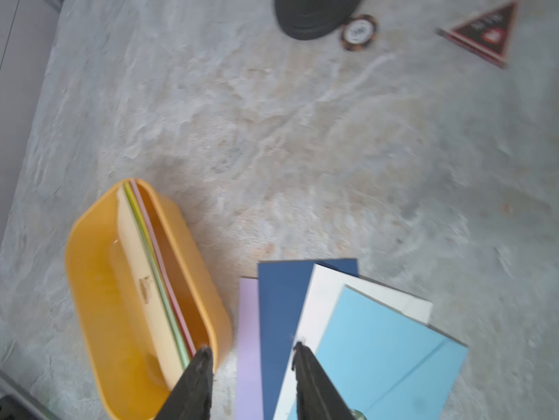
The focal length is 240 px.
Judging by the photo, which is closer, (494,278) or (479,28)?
(494,278)

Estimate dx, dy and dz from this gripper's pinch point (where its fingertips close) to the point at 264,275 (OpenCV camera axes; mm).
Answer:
(-9, 19, 188)

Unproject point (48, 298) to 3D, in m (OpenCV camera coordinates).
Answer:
(-0.415, 0.146, 0.366)

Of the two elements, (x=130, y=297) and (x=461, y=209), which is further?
(x=130, y=297)

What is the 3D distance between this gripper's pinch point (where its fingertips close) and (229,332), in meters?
0.199

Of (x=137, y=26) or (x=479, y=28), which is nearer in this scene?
(x=479, y=28)

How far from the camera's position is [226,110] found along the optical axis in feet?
1.092

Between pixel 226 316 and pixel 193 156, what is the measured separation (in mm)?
212

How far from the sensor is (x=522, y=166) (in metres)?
0.242

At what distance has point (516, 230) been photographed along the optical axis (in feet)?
0.769

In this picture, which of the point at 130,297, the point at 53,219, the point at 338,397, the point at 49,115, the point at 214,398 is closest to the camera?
the point at 338,397

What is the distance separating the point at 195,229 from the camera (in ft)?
1.030

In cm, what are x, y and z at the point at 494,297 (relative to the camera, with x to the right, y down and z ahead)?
(18.8, 7.3, 22.9)

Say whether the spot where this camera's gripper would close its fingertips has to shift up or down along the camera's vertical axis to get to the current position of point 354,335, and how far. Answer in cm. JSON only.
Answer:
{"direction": "down", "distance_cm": 6.5}

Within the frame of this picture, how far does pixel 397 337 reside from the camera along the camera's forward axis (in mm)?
239

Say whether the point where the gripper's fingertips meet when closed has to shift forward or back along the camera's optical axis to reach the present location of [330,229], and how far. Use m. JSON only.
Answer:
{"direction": "forward", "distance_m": 0.180}

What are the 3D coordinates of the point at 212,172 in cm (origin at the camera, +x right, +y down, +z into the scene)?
(-9.6, -4.8, 32.2)

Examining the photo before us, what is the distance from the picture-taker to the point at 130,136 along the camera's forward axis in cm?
37.3

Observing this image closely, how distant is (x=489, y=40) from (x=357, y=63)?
119 mm

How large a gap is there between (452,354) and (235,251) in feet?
0.770

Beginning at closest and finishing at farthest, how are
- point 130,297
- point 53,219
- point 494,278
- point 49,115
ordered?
point 494,278 → point 130,297 → point 53,219 → point 49,115

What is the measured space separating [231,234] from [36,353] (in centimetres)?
42.2

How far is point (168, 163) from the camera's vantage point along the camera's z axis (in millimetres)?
344

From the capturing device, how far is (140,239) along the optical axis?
0.816 ft

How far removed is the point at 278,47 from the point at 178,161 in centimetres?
20.3

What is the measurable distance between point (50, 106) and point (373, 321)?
0.683m

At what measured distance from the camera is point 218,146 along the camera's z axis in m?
0.326
